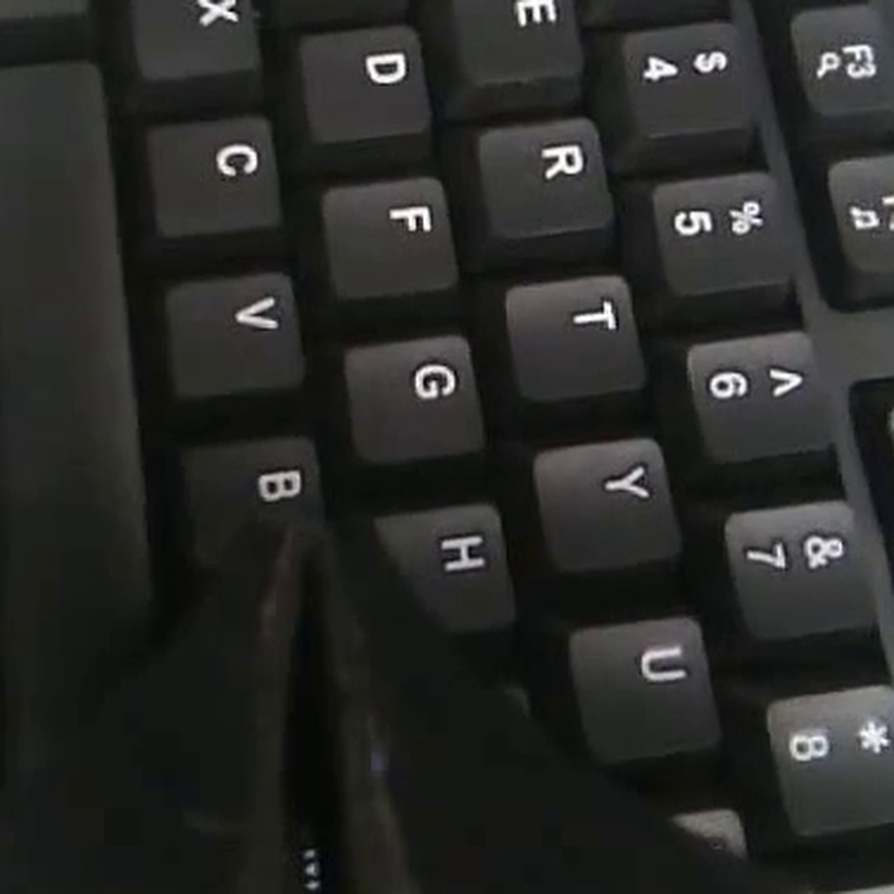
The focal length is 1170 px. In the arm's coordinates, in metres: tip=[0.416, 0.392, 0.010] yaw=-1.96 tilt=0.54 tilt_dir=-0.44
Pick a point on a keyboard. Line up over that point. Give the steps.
Keyboard: pixel (514, 200)
Going straight down, the gripper lands at: (308, 670)
Error right in the picture: about 0.023 m
Error up in the picture: about 0.052 m
Picture right, in the arm's axes = (cos(yaw), sin(yaw)) = (cos(-1.96), sin(-1.96)) = (-0.379, -0.925)
Picture up, in the arm's axes = (-sin(yaw), cos(yaw)) = (0.925, -0.379)
Move = error right * picture right + error up * picture up = 0.023 * (-0.379, -0.925) + 0.052 * (0.925, -0.379) = (0.039, -0.041) m
Target = tip + move = (0.416, 0.392) + (0.039, -0.041) = (0.455, 0.351) m
Distance to move = sqrt(0.039^2 + (-0.041)^2) = 0.057 m
Lined up before the move (within 0.02 m)? 0.057 >= 0.02, so no
